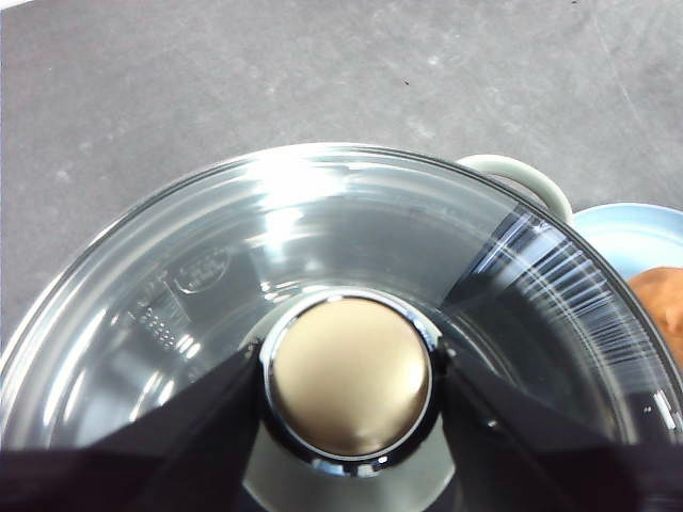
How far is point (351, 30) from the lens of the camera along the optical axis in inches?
19.09

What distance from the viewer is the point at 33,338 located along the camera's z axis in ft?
0.577

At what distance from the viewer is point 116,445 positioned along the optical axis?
3.06 inches

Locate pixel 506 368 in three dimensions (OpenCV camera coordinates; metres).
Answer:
(0.068, 0.049, 0.212)

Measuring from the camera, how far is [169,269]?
0.648 feet

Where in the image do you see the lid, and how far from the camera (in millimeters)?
(321, 245), 218 millimeters

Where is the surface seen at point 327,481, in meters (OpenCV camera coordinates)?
(-0.005, 0.054, 0.117)

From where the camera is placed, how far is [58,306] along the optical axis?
182 millimetres

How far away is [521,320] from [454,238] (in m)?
0.046

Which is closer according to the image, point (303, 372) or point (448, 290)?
point (303, 372)

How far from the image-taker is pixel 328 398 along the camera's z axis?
4.24 inches

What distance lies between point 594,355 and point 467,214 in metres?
0.076

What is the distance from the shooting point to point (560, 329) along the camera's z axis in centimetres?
20.1

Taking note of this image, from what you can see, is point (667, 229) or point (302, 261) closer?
point (302, 261)

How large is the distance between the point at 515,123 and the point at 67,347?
389 mm

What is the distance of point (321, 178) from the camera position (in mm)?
214

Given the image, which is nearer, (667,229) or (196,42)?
(667,229)

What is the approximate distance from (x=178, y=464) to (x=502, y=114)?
0.425m
